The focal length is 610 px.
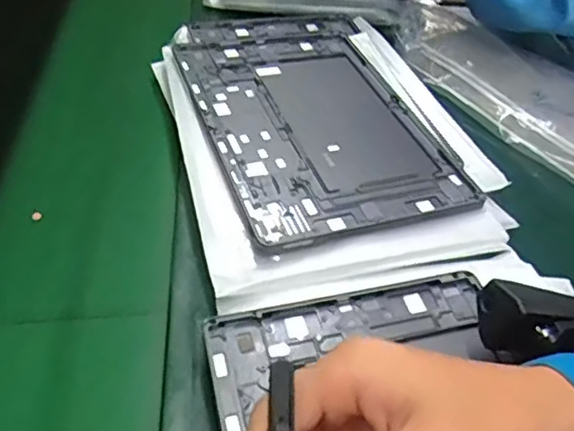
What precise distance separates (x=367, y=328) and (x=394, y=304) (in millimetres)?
26

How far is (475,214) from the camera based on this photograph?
1.422 ft

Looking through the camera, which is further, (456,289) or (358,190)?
(358,190)

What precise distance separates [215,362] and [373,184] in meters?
0.179

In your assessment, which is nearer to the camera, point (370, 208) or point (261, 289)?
point (261, 289)

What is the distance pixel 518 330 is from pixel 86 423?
0.231 m

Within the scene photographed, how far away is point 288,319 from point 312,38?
0.326 m

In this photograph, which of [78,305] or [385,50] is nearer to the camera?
[78,305]

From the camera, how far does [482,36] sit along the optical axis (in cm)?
60.2

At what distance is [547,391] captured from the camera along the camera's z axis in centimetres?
25.8

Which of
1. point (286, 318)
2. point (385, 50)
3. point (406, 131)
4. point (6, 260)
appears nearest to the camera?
point (286, 318)

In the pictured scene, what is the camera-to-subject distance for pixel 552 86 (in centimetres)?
55.4

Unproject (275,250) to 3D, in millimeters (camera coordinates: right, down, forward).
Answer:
(-7, 22, 391)

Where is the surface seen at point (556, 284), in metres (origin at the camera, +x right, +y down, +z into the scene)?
(0.181, 0.046, 0.408)

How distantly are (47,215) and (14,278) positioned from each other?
0.193ft

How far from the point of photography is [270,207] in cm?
41.7

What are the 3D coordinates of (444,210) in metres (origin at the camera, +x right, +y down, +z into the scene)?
(0.111, -0.004, 0.430)

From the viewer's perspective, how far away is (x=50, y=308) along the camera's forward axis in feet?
1.270

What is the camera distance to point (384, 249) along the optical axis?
0.403m

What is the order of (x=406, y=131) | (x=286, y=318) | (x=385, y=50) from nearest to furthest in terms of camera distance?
(x=286, y=318)
(x=406, y=131)
(x=385, y=50)

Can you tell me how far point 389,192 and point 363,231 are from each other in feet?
0.150

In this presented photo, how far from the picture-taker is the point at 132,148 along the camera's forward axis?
19.30 inches

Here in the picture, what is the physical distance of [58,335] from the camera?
37.0 cm
